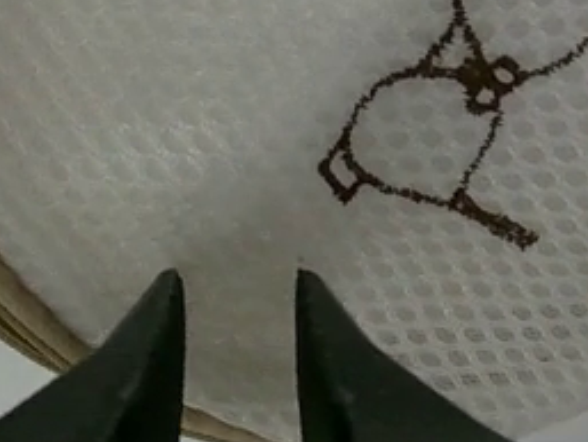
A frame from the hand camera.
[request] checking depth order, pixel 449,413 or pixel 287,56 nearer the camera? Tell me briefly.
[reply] For pixel 449,413 versus pixel 287,56, closer to the camera is pixel 449,413.
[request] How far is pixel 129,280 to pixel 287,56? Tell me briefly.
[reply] The 3D distance between pixel 129,280 and pixel 287,56 comes to 4.4 cm.
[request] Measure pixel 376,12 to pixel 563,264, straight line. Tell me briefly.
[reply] The actual distance between pixel 376,12 and pixel 563,264 is close to 5.1 cm.
